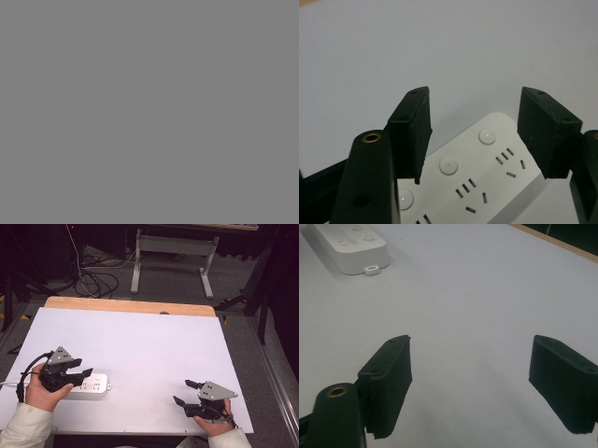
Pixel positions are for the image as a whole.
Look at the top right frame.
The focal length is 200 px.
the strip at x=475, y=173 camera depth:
161 millimetres
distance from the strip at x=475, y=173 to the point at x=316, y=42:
286 millimetres
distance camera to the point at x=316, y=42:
292 millimetres
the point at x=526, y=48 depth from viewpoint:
278 millimetres
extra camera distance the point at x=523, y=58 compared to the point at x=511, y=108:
40 millimetres
